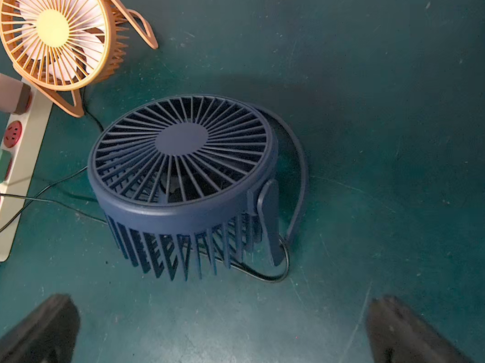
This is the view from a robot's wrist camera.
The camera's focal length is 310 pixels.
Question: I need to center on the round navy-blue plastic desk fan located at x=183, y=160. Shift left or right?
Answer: left

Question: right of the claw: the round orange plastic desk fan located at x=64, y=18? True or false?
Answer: false

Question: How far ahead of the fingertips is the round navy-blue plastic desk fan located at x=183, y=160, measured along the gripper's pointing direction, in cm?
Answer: 11.0cm

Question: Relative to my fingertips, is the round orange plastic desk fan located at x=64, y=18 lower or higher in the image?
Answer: higher

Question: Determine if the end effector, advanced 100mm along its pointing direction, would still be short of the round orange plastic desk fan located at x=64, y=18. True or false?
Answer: true

